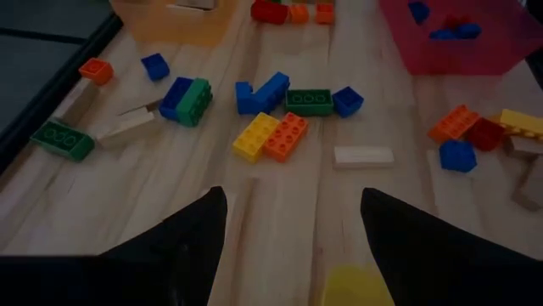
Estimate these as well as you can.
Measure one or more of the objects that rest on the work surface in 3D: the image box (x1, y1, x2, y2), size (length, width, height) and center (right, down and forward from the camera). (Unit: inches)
- yellow block: [232, 112, 280, 163], [2.5, 1.4, 0.9], [-0.7, -0.7, 14.0] in
- green toy brick: [31, 120, 95, 162], [2.9, 1.4, 0.9], [-10.5, -0.5, 13.8] in
- orange toy brick: [264, 112, 308, 162], [2.6, 1.3, 0.9], [0.8, -0.7, 14.0] in
- green toy brick: [176, 78, 213, 127], [2.5, 0.9, 1.3], [-4.1, -2.6, 15.1] in
- green toy brick: [286, 89, 333, 116], [2.5, 1.4, 0.9], [2.1, -2.7, 15.3] in

